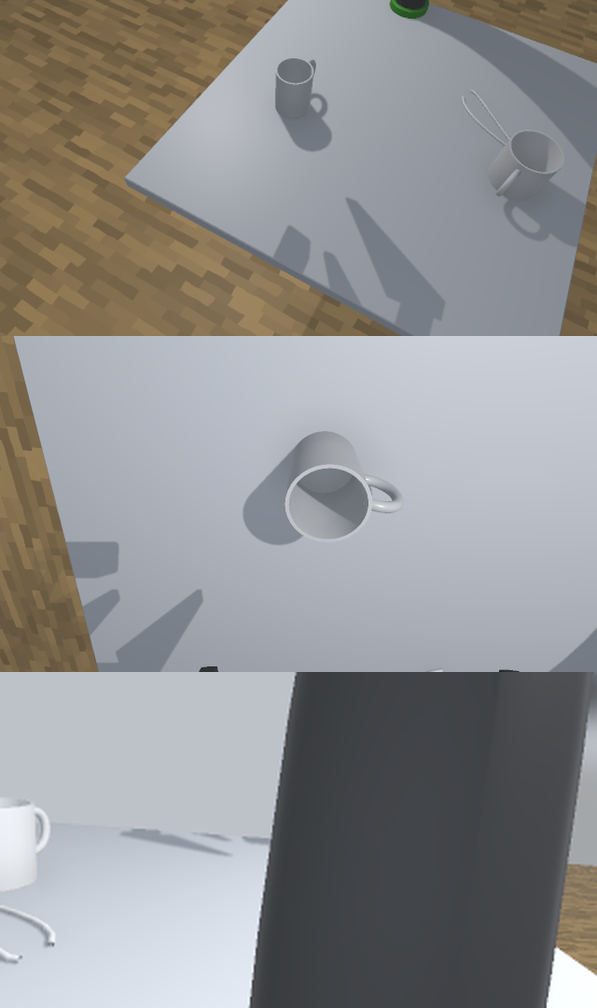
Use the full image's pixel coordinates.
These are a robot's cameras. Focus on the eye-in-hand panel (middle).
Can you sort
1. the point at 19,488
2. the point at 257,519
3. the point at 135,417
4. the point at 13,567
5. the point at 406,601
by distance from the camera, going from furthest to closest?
the point at 13,567, the point at 19,488, the point at 406,601, the point at 257,519, the point at 135,417

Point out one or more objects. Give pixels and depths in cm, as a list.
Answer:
- mug [332,491]: 36.5 cm

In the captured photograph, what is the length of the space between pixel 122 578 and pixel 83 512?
9.5 cm

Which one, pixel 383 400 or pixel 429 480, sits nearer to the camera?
pixel 383 400

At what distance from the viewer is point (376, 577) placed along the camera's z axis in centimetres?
41.9

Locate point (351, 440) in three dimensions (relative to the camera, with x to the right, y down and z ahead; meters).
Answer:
(0.052, -0.063, 0.345)

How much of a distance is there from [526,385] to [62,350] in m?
0.42

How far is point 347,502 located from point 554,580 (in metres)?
0.29

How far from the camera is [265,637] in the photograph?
1.537 ft

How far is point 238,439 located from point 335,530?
0.14 m

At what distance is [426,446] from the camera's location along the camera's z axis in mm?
345

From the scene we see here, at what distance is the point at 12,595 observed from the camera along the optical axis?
1645mm

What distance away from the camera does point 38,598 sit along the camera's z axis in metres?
1.65

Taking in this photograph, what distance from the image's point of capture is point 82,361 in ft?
1.04

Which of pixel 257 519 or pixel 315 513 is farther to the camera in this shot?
pixel 257 519

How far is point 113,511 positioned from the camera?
38.8 centimetres

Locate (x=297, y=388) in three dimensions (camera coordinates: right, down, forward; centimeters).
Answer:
(0.0, -10.8, 32.4)

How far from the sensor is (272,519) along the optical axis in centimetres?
38.7
